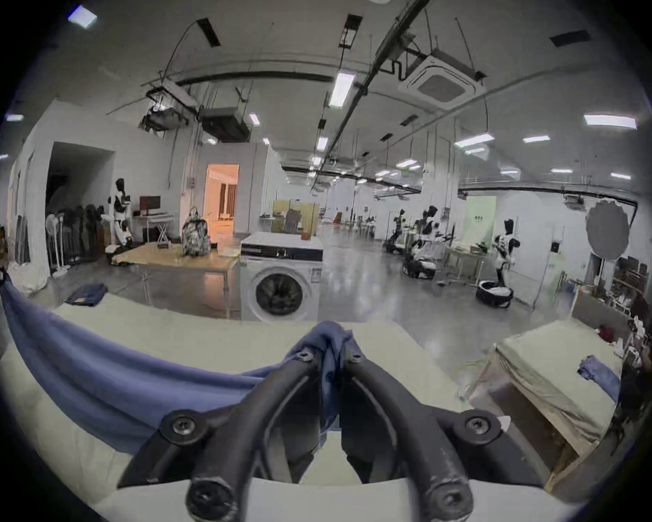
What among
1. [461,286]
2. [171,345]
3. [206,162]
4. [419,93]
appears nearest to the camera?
[171,345]

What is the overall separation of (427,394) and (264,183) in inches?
259.81

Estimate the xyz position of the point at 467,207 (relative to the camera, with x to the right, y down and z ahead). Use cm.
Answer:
(369.5, -138.3, 424.0)

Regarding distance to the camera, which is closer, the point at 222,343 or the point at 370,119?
the point at 222,343

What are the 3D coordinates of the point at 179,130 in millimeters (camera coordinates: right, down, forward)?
(-4499, -3956, 4123)

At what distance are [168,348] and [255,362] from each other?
1.194 feet

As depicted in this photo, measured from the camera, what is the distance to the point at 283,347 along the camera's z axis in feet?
2.419

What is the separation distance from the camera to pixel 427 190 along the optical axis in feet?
19.260

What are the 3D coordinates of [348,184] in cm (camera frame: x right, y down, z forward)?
(88.1, -300.4, 750.2)

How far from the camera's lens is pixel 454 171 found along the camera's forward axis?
5414 mm

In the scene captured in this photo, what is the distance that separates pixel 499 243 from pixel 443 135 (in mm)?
4758

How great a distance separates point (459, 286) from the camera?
373.6 centimetres

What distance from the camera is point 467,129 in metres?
4.987

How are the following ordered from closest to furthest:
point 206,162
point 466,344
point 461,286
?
point 466,344, point 461,286, point 206,162

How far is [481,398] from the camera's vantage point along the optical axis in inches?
40.96

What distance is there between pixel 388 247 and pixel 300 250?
5.749 meters

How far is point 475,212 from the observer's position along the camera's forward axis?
154.82 inches

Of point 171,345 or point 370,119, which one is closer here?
point 171,345

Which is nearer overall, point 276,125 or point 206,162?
point 206,162

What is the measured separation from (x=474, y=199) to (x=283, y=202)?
6416mm

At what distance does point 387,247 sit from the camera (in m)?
6.678

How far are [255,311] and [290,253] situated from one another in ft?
1.716

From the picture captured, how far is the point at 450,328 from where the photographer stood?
209.3 centimetres
